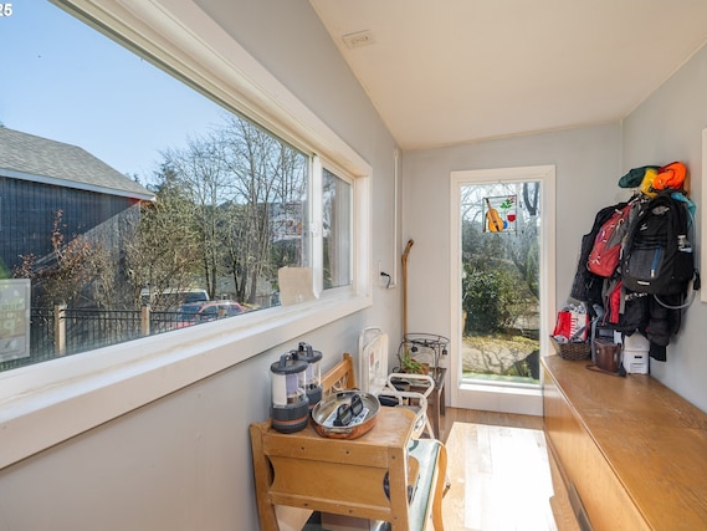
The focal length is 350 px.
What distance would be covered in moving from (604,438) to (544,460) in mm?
1068

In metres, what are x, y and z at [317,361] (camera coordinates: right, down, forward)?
(-0.13, 0.34, 1.24)

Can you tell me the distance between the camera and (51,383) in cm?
64

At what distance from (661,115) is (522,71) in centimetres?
101

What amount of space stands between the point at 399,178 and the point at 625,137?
1.83m

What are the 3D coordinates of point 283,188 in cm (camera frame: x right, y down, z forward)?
(-31, -34, 154)

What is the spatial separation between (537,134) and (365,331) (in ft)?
7.87

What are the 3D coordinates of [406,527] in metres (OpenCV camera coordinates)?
(0.15, 0.73, 0.98)

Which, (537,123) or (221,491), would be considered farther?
(537,123)

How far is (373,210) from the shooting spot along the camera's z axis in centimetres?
246

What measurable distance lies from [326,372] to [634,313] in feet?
6.46

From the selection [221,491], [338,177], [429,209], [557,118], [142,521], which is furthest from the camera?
[429,209]

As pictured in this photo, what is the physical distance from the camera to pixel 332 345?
68.5 inches

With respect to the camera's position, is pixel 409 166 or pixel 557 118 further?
pixel 409 166

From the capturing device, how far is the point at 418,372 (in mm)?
2798

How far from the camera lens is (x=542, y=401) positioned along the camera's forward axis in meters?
3.08

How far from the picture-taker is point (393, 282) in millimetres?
2993

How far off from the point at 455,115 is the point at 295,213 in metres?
1.75

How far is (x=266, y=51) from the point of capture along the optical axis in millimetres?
1163

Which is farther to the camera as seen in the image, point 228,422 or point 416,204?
point 416,204

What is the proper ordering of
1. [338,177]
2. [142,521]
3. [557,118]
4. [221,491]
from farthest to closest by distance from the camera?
[557,118] > [338,177] > [221,491] > [142,521]

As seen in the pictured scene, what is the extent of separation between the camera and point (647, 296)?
2128mm

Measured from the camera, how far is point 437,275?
3.40m
